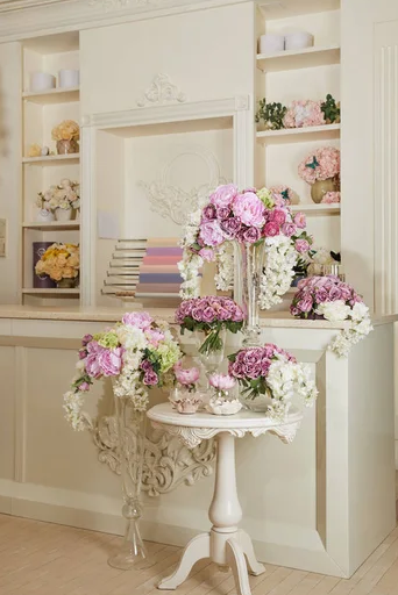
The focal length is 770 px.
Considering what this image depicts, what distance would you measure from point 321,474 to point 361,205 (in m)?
2.06

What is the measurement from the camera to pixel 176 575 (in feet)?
9.29

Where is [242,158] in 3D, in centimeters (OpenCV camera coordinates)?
(28, -88, 491)

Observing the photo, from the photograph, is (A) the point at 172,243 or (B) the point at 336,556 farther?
(A) the point at 172,243

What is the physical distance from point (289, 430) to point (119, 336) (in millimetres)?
711

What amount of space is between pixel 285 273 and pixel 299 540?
3.52 ft

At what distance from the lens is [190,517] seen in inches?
130

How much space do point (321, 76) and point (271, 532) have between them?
122 inches

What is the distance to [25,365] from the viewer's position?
372 cm

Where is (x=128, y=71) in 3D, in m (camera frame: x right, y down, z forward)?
(-0.48, -1.54, 5.28)

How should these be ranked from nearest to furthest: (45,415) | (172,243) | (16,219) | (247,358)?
(247,358) < (45,415) < (172,243) < (16,219)

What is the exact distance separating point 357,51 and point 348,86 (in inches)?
8.1

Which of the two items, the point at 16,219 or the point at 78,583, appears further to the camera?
the point at 16,219

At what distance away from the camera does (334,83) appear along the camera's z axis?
4.98 metres

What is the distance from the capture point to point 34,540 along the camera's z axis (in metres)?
3.39

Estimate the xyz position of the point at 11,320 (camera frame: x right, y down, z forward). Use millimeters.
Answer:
(-907, 110, 3754)

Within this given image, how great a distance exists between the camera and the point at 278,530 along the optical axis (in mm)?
3091

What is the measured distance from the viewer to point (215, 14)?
4.99 meters

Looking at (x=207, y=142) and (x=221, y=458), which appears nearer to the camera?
(x=221, y=458)

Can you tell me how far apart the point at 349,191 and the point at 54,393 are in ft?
7.04

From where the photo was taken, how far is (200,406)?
279 cm

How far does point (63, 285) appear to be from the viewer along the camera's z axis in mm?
5651

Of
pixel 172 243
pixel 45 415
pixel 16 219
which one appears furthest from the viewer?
pixel 16 219
